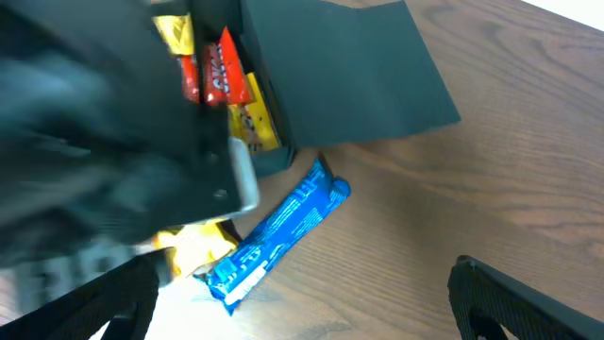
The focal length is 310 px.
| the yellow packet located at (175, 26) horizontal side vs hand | left |
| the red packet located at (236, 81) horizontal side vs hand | left |
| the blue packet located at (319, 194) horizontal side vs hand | right |
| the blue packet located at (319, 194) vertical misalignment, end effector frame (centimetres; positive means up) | -8.6 |
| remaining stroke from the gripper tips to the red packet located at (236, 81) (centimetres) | 27.0 |
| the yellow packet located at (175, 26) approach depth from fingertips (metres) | 0.271 |
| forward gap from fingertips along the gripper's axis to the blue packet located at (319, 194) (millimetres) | 208 |
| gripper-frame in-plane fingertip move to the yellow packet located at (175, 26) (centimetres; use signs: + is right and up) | [-12.9, 7.4] |
